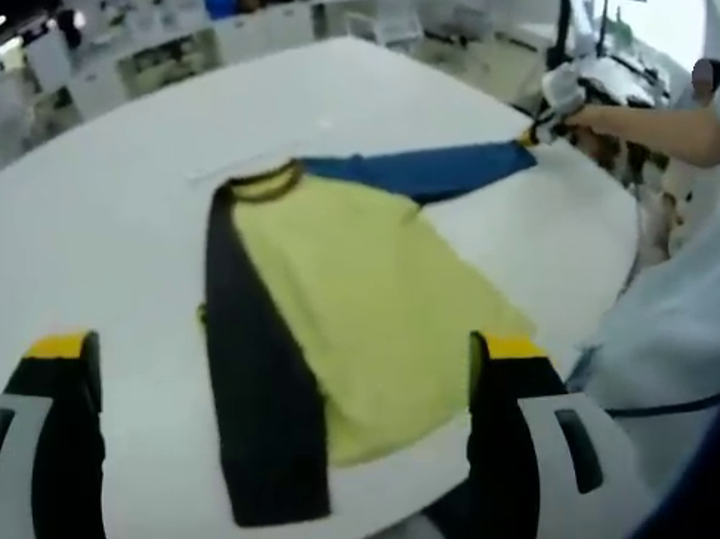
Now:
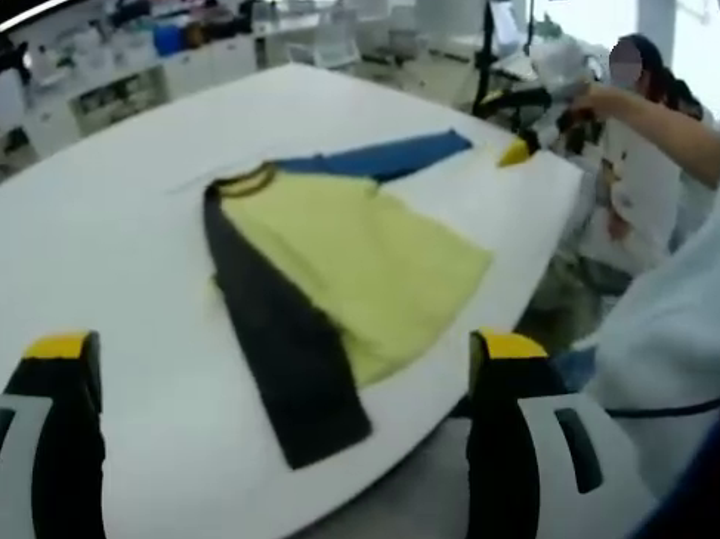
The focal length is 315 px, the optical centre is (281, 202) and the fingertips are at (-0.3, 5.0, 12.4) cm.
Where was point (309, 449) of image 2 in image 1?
[261, 511]
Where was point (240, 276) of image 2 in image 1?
[228, 311]
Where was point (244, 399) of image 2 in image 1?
[205, 447]
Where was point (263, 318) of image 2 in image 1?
[245, 358]
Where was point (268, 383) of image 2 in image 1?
[231, 438]
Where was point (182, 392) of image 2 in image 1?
[150, 421]
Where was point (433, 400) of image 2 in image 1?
[407, 495]
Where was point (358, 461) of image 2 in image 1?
[310, 536]
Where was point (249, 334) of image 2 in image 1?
[222, 379]
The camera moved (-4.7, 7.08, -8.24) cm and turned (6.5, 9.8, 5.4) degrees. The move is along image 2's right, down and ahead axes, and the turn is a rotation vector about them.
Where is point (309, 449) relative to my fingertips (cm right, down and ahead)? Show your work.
Match in image 1: (261, 511)
Lens distortion: too large to triangulate
Depth by eye: about 22.4 cm
Right of the camera: about 2.6 cm
Down from the camera: about 23.0 cm
From the fingertips = (right, down, depth) - fingertips = (2.6, 23.0, 22.4) - (-0.3, 5.0, 12.4) = (2.9, 18.0, 10.0) cm
Would closing now pinch that exact spot? no
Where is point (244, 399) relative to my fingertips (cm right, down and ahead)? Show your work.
Match in image 1: (205, 447)
Lens distortion: too large to triangulate
Depth by eye: about 27.5 cm
Right of the camera: about -3.8 cm
Down from the camera: about 20.2 cm
From the fingertips = (right, down, depth) - fingertips = (-3.8, 20.2, 27.5) - (-0.3, 5.0, 12.4) = (-3.5, 15.2, 15.1) cm
Would closing now pinch that exact spot? no
